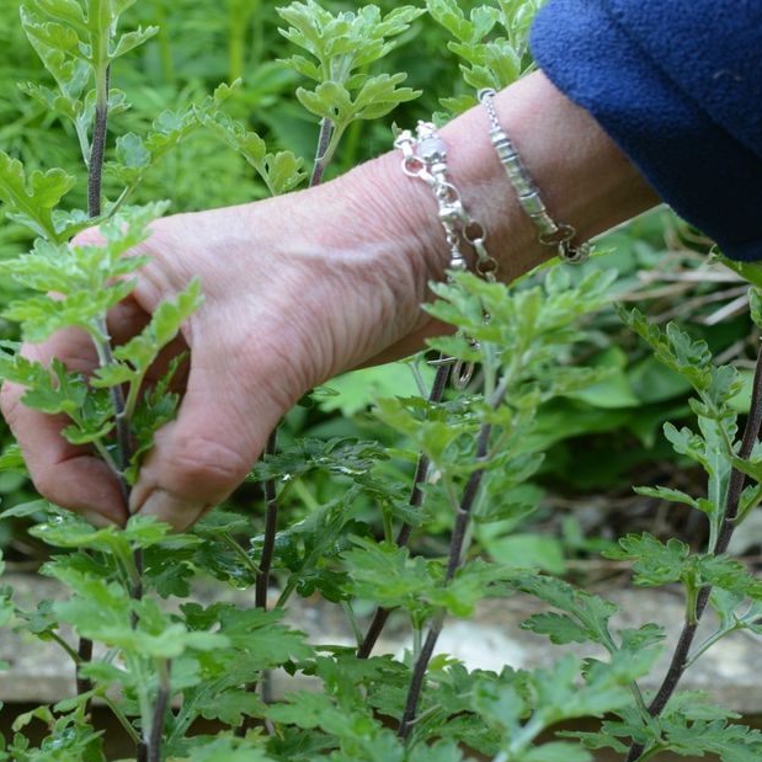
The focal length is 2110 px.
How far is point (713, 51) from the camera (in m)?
0.550
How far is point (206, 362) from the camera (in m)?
0.563
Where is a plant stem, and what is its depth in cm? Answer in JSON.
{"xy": [703, 593], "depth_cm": 63.2}
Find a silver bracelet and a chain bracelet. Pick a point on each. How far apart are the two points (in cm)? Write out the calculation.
Silver bracelet: at (529, 190), depth ≈ 59.3 cm
Chain bracelet: at (449, 214), depth ≈ 59.2 cm
Difference in the image plane ≈ 2.4 cm
Depth difference = 59.3 − 59.2 = 0.1 cm
Total distance = √(difference in the image plane² + depth difference²) = √(2.4² + 0.1²) = 2.4 cm
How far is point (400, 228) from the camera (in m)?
0.590
